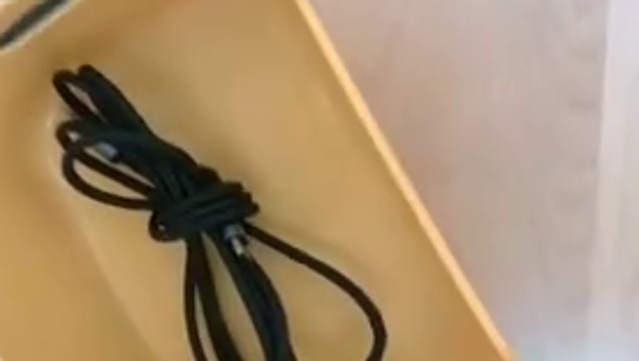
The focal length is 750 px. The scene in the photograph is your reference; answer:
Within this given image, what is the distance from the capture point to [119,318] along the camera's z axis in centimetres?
29.1

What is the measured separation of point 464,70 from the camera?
0.924 ft

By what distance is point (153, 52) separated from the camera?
0.935 feet

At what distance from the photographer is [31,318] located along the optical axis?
24.7 centimetres

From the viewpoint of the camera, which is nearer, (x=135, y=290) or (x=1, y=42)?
(x=1, y=42)

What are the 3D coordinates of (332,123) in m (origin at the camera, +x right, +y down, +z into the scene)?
(0.003, -0.020, 0.285)

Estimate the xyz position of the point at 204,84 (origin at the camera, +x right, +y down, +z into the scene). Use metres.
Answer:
(-0.044, -0.036, 0.287)

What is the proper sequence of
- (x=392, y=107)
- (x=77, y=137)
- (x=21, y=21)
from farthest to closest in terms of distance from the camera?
(x=392, y=107) > (x=77, y=137) > (x=21, y=21)

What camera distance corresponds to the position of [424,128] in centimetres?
28.5

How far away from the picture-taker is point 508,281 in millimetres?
289

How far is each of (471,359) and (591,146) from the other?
0.082m

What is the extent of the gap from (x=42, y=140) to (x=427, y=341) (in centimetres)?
16.7

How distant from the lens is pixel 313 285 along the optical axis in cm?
29.2

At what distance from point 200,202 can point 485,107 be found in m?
0.104

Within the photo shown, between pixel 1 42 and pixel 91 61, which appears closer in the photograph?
pixel 1 42

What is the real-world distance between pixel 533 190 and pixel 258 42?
110mm

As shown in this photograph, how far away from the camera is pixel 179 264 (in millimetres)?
295
